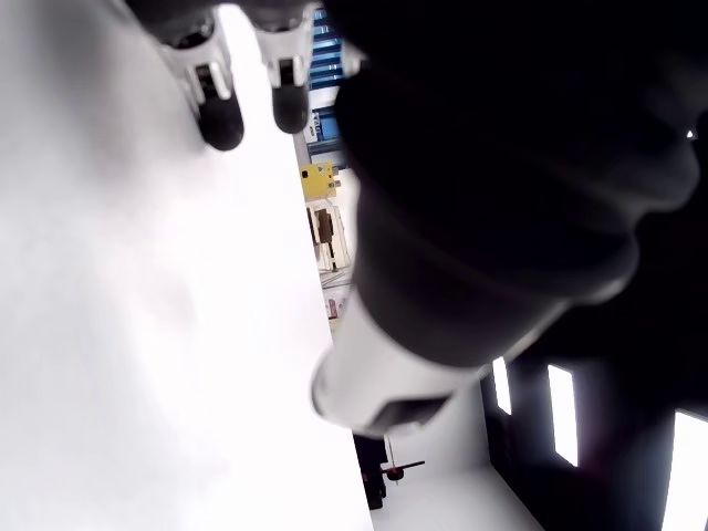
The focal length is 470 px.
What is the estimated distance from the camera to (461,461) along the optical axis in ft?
9.075
